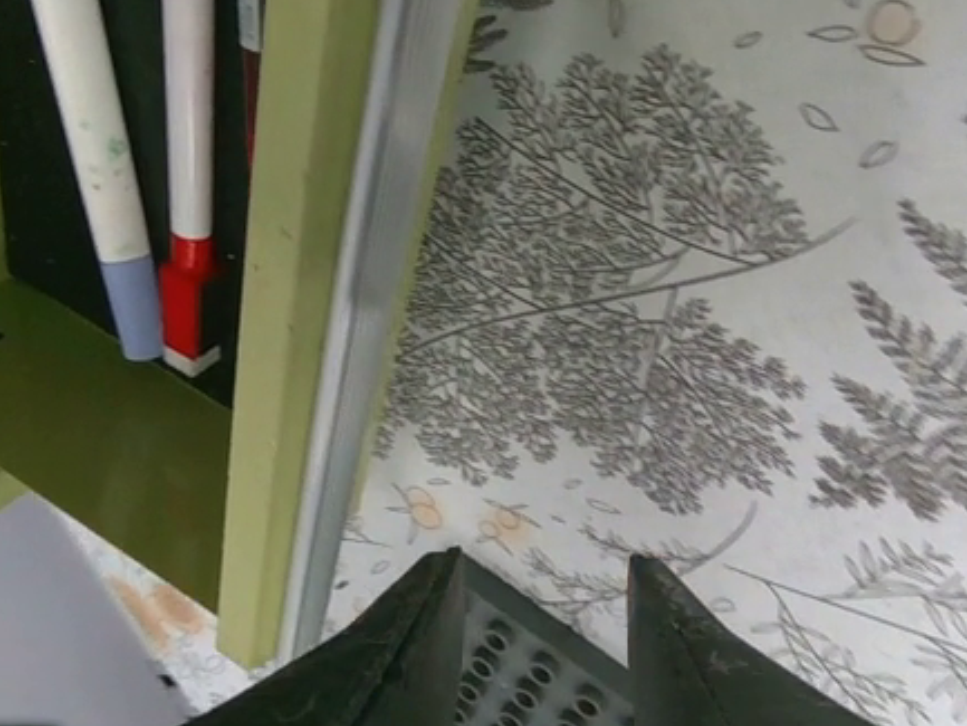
Which way should the camera pan to push the red marker at (188, 130) further from the centre of the view, left or right? Right.
Gripper yanks the white marker at (85, 108) sideways, camera view: which way does it go, left or right? Right.
If this photo were placed immediately to the left of another photo, would the white marker at (85, 108) be closer to the join than to this photo's outer edge? No.
From the camera's view, which way would the red marker at (188, 130) have to be slid to move it toward the gripper, left or right? Right.
